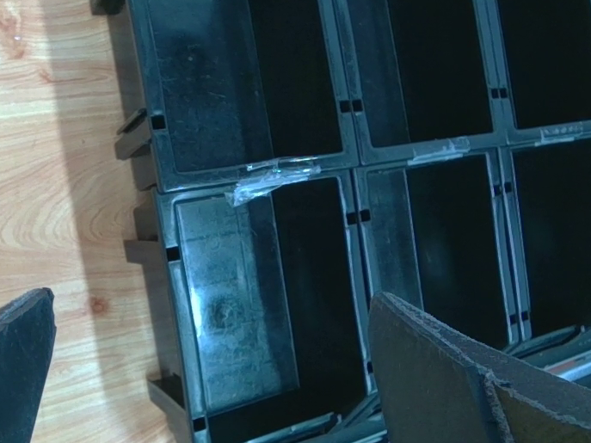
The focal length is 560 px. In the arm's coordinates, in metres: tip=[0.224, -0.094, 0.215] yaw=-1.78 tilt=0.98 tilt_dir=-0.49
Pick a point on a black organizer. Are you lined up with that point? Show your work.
Black organizer: pixel (341, 50)
Going straight down, the gripper lands at: (81, 279)
Offset right in the image: about 0.127 m
Offset up in the image: about 0.132 m
Image right, in the arm's axes = (cos(yaw), sin(yaw)) = (cos(-1.78), sin(-1.78)) = (-0.208, -0.978)
Image up, in the arm's axes = (-sin(yaw), cos(yaw)) = (0.978, -0.208)
Move = offset right * image right + offset up * image up = 0.127 * (-0.208, -0.978) + 0.132 * (0.978, -0.208) = (0.103, -0.152) m
Target = tip + move = (0.224, -0.094) + (0.103, -0.152) = (0.327, -0.246) m
Length of the move = sqrt(0.103^2 + (-0.152)^2) = 0.184 m
Lined up (within 0.02 m)? 0.184 >= 0.02, so no
